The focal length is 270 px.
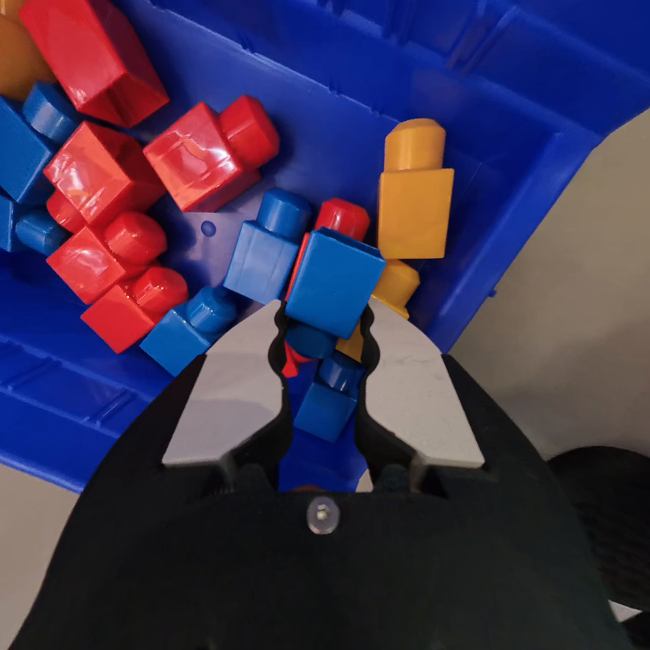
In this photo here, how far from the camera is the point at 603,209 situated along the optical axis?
145 millimetres

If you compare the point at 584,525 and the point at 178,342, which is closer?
the point at 178,342

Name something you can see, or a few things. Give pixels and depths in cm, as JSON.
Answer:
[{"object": "blue bin", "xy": [492, 218], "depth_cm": 11.2}, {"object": "blue block", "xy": [332, 281], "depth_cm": 11.0}, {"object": "orange-yellow block", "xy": [415, 211], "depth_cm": 12.4}]

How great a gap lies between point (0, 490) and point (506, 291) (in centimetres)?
65.7

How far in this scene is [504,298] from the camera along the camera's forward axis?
16.9 cm

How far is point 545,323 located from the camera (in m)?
0.171

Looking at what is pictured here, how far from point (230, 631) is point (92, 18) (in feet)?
0.657

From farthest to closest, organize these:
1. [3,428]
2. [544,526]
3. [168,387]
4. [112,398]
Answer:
1. [112,398]
2. [3,428]
3. [168,387]
4. [544,526]

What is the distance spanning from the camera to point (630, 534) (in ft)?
0.659

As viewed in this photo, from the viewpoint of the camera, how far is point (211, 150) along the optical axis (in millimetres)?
125

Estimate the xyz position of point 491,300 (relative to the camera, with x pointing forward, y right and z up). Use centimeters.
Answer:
(17.0, 10.4, 1.6)

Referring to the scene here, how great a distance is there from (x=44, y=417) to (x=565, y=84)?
0.245 metres

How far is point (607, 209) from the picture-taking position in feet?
0.476

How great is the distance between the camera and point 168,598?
0.131 feet

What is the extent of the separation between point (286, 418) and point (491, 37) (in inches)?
4.53

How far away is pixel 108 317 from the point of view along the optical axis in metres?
0.166

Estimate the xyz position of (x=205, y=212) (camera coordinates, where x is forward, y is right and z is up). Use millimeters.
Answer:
(167, -73, 69)
